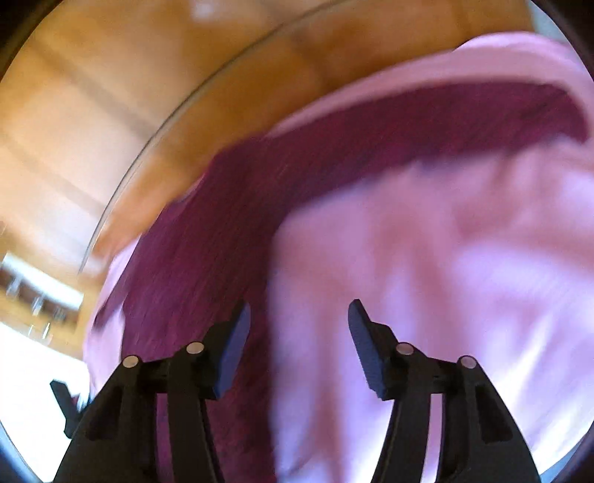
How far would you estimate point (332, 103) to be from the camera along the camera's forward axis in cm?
33.6

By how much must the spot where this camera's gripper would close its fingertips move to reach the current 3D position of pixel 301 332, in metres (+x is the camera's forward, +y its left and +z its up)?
(0.057, -0.004, -0.033)

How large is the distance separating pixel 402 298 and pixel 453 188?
0.11 m

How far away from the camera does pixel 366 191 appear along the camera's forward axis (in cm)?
21.5

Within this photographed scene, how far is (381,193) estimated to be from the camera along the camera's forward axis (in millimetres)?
204

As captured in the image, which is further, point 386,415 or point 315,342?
point 315,342

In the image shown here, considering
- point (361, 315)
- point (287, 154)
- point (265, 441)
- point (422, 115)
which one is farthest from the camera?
point (287, 154)

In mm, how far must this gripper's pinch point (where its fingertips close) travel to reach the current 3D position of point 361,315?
42

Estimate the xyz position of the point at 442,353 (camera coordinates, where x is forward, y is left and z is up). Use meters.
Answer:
(0.118, -0.097, -0.068)

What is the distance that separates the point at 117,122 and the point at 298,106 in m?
0.47

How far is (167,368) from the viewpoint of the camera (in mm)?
69

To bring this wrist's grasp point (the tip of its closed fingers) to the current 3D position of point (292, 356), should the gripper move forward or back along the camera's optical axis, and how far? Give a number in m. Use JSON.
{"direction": "forward", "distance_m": 0.051}

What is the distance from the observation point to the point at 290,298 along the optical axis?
0.686 ft

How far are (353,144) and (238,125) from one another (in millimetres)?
355

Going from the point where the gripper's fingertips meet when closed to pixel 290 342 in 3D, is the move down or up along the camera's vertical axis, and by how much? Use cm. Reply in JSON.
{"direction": "down", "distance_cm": 4.3}

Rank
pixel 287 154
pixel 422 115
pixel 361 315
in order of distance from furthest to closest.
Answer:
pixel 287 154 → pixel 422 115 → pixel 361 315

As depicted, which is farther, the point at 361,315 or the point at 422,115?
the point at 422,115

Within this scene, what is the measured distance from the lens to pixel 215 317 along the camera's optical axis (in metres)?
0.25

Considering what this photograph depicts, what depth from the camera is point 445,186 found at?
0.17 m

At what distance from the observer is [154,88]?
1.134ft

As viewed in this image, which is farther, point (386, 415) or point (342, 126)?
point (342, 126)

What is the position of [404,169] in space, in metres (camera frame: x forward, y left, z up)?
(0.199, -0.107, 0.079)

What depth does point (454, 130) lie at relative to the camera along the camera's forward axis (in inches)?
7.02

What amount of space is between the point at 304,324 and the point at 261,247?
0.11 meters

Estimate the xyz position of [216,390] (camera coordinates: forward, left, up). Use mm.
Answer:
(64, 27, -48)

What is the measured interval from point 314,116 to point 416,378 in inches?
15.15

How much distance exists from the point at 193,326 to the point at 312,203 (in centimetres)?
21.4
